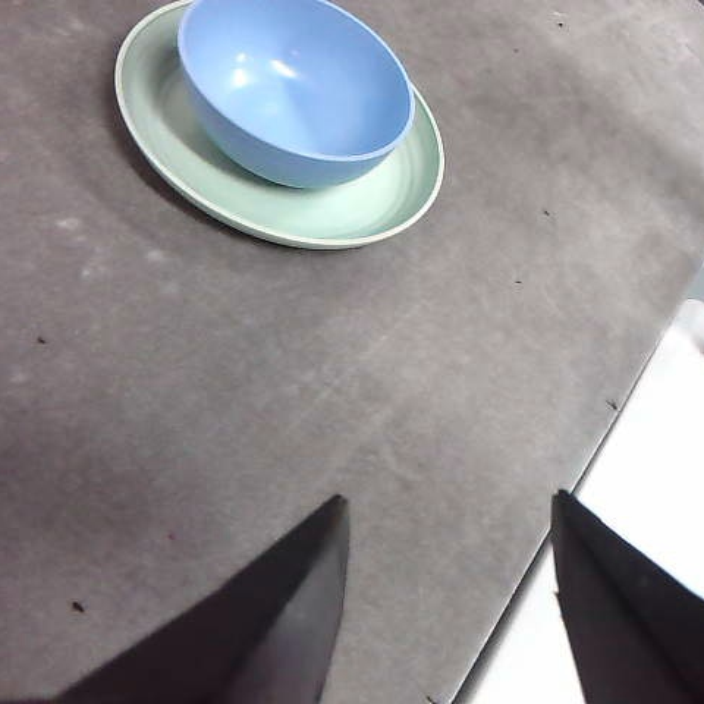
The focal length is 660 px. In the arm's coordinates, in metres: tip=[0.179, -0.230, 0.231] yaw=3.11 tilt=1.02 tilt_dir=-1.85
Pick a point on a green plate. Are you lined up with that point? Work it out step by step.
Green plate: pixel (364, 211)
Where the gripper would land if lowered straight down: (274, 689)
Gap right in the picture ≈ 0.012 m
Gap up in the picture ≈ 0.274 m
Picture right, in the arm's axes = (cos(yaw), sin(yaw)) = (cos(3.11), sin(3.11)) = (-1.000, 0.032)
Picture up, in the arm's axes = (-sin(yaw), cos(yaw)) = (-0.032, -1.000)
Move = gap right × picture right + gap up × picture up = 0.012 × (-1.000, 0.032) + 0.274 × (-0.032, -1.000) = (-0.021, -0.274) m
Target = tip + move = (0.179, -0.230) + (-0.021, -0.274) = (0.158, -0.504) m
Distance to move = √((-0.021)² + (-0.274)²) = 0.275 m
Lined up (within 0.02 m)? 0.275 ≥ 0.02, so no
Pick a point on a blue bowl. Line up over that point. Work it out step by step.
Blue bowl: pixel (299, 91)
Where the gripper would land if lowered straight down: (274, 689)
Gap right in the picture ≈ -0.041 m (as if seen from straight overhead; perspective puts the point's pixel right of the landing spot)
Gap up in the picture ≈ 0.349 m
Picture right, in the arm's axes = (cos(yaw), sin(yaw)) = (cos(3.11), sin(3.11)) = (-1.000, 0.032)
Picture up, in the arm's axes = (-sin(yaw), cos(yaw)) = (-0.032, -1.000)
Move = gap right × picture right + gap up × picture up = -0.041 × (-1.000, 0.032) + 0.349 × (-0.032, -1.000) = (0.030, -0.350) m
Target = tip + move = (0.179, -0.230) + (0.030, -0.350) = (0.209, -0.580) m
Distance to move = √(0.030² + (-0.350)²) = 0.351 m
Already lined up (within 0.02 m)? 0.351 ≥ 0.02, so no
